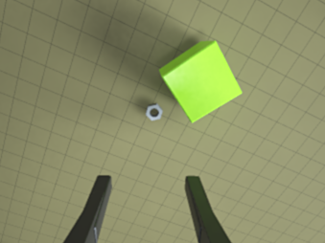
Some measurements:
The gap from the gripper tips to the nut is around 10.1 cm.
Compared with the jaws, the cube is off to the right.
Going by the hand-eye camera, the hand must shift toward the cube up.
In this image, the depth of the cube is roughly 16.9 cm.
